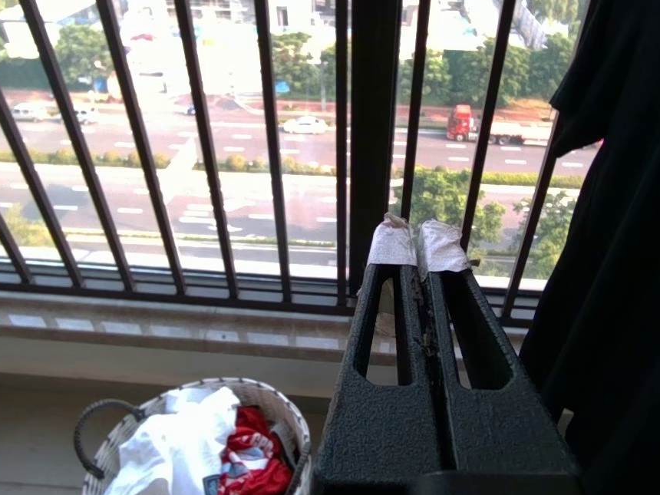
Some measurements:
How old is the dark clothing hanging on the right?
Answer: The photo doesn't show how old that clothing is, so I can't tell.
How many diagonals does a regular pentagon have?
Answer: A regular pentagon has five diagonals.
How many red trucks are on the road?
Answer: One
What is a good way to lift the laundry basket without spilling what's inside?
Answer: Grip its handles and keep it level
Give me the depth of point [248, 357]. Use inches.
Answer: 51.2 in.
closer to camera: point [187, 187] or point [266, 453]?
Answer: Point [266, 453].
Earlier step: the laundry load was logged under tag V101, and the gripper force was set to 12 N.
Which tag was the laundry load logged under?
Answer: The laundry load was logged under tag V101.
